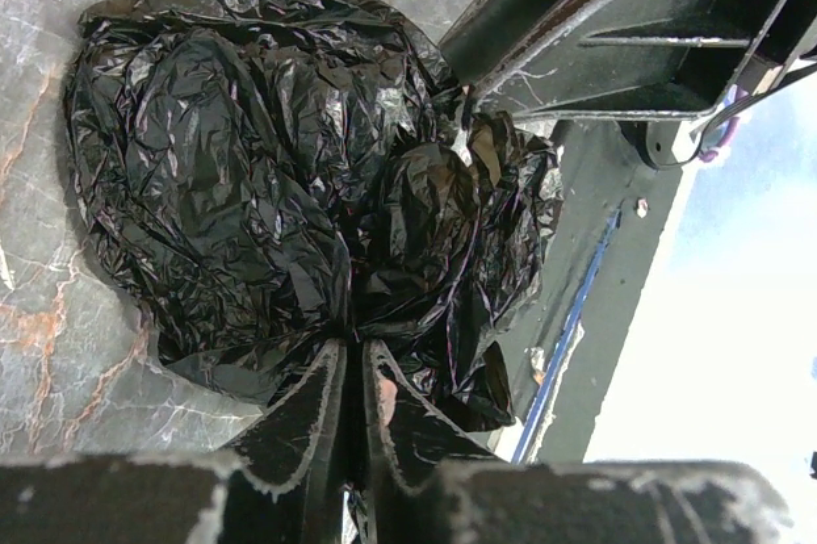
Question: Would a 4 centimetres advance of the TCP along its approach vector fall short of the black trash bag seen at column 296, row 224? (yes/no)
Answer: no

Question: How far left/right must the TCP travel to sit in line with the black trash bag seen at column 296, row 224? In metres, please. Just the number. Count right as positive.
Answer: -0.014

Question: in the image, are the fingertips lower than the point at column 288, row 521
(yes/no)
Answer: no

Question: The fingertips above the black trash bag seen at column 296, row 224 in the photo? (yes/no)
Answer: no

